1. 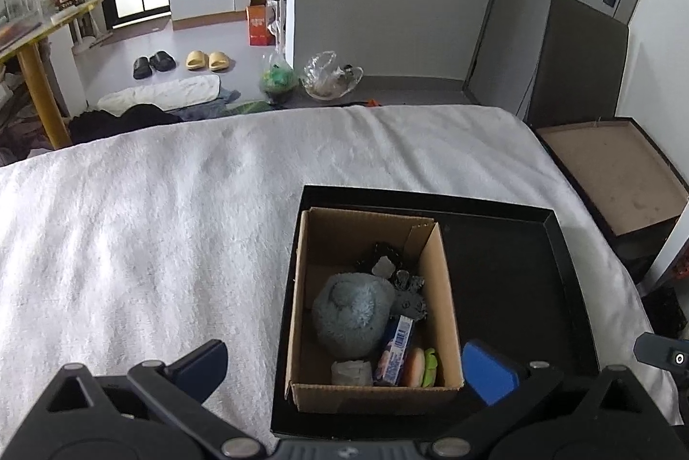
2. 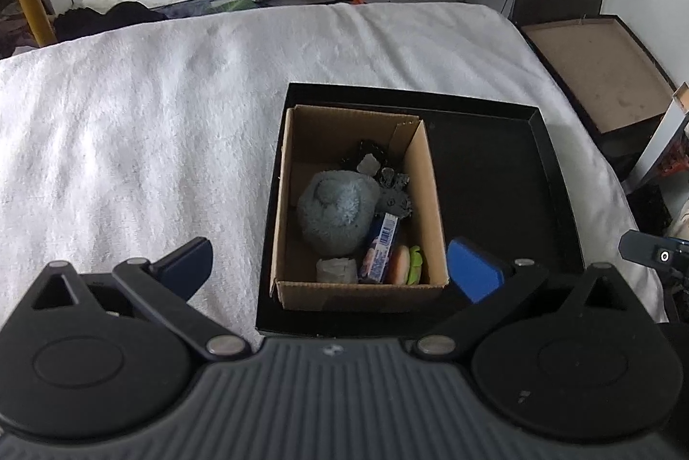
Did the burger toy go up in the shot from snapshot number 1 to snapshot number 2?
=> yes
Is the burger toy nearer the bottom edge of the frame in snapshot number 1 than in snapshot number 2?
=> yes
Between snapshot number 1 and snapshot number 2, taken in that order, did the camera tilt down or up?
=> down
